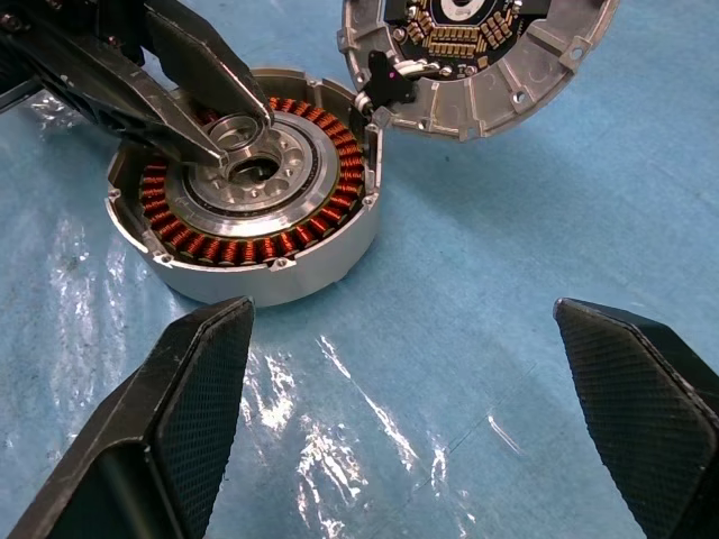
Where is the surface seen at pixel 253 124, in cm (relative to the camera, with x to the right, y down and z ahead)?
(-3.5, -5.2, 15.5)

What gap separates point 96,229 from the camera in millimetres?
171

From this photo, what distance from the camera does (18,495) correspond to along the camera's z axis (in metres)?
0.12

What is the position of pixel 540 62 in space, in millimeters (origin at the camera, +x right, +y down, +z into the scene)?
(52, -59, 123)

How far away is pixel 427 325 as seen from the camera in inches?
5.95

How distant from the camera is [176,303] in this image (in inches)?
6.11

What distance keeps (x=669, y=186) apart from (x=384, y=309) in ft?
0.43

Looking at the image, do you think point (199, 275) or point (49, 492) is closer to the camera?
point (49, 492)

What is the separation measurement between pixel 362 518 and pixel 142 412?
3.32 inches

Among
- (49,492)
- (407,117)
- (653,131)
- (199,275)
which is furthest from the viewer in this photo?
(653,131)

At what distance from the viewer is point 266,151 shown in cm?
15.5

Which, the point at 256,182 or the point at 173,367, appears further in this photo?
the point at 256,182

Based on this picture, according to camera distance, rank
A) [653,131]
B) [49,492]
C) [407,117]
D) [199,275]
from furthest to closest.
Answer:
1. [653,131]
2. [407,117]
3. [199,275]
4. [49,492]

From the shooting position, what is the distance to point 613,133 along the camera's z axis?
198mm

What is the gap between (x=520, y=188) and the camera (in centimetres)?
18.1

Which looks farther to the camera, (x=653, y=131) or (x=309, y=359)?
(x=653, y=131)

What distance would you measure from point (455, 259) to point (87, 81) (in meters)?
0.13

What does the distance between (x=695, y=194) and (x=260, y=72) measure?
18.0 cm

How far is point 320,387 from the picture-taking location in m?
0.14

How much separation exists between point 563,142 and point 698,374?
15.3 centimetres

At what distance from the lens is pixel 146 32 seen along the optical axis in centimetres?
15.3

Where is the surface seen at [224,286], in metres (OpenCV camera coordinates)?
(-0.039, 0.005, 0.134)

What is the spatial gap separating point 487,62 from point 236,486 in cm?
14.6
